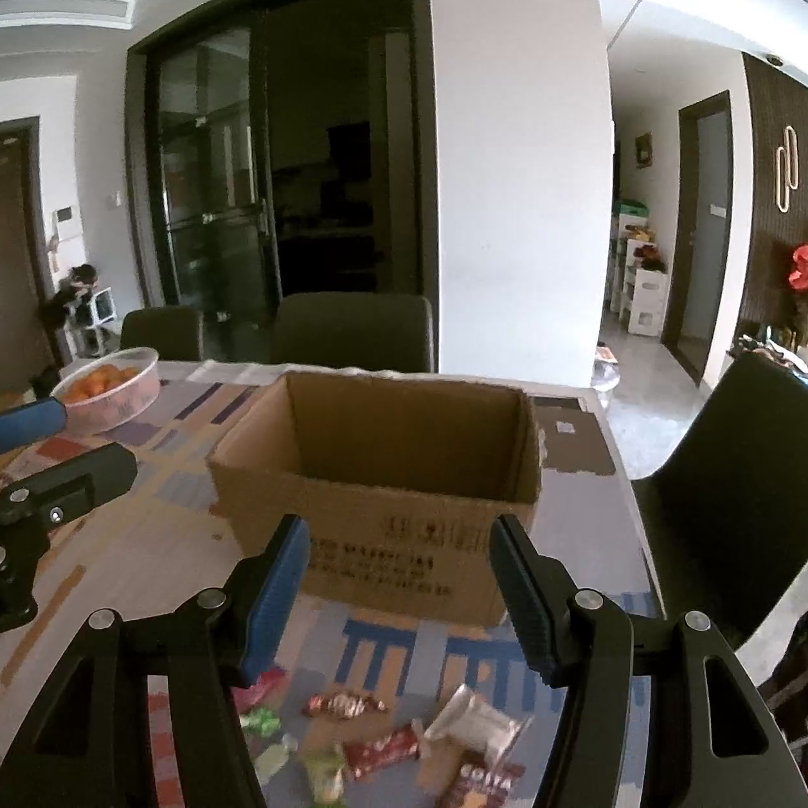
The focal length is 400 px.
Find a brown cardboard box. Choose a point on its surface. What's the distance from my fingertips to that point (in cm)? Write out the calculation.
Where the fingertips would meet: pixel (402, 524), depth ≈ 12.9 cm
Brown cardboard box: pixel (398, 472), depth ≈ 41.2 cm
Forward = object depth − fingertip depth = 41.2 − 12.9 = 28.3 cm
Right of the fingertips ≈ -0.1 cm
Down from the fingertips ≈ 2.4 cm
Distance = √(forward² + right² + down²) = √(28.3² + (-0.1)² + 2.4²) = 28.4 cm
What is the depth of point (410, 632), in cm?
30.0
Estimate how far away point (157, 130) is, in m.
1.331
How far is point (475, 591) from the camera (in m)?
0.268
